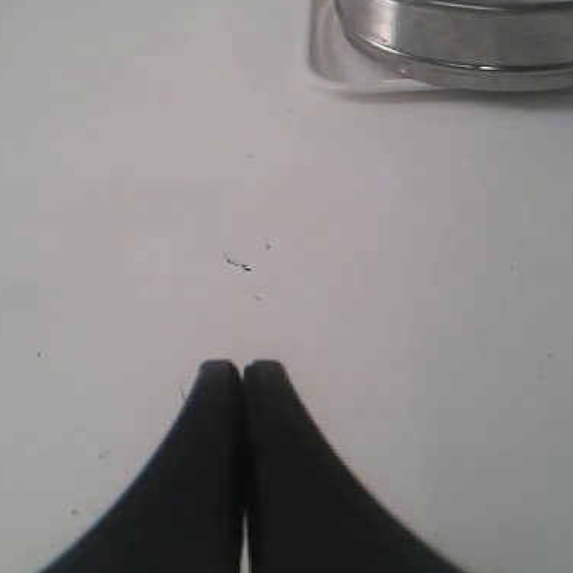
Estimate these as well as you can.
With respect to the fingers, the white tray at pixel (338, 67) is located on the right.
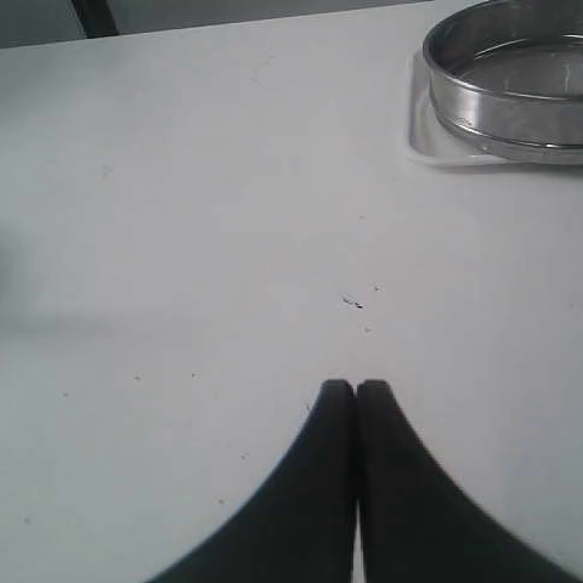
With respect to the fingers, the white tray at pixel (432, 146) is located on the right.
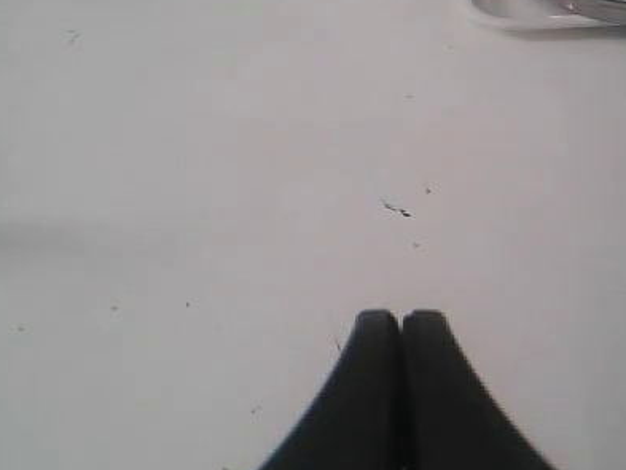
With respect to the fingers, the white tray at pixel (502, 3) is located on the right.
